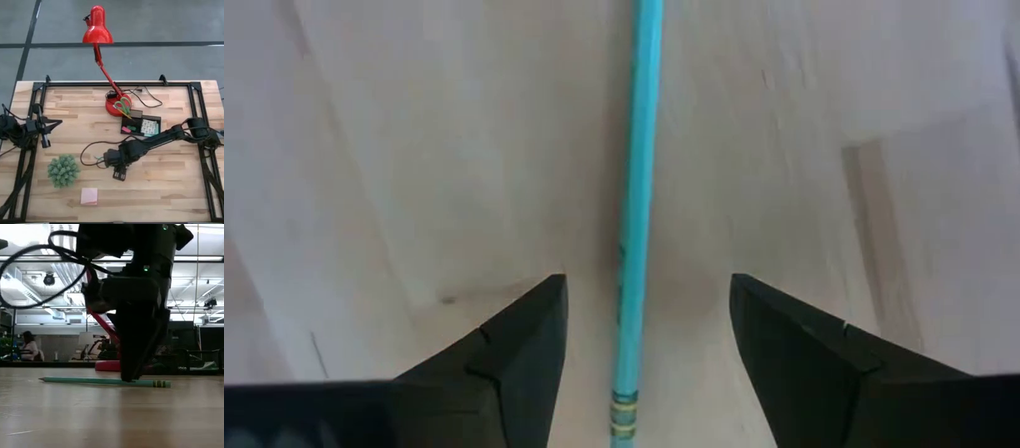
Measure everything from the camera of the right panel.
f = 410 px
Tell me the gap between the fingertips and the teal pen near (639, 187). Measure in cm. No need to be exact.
3
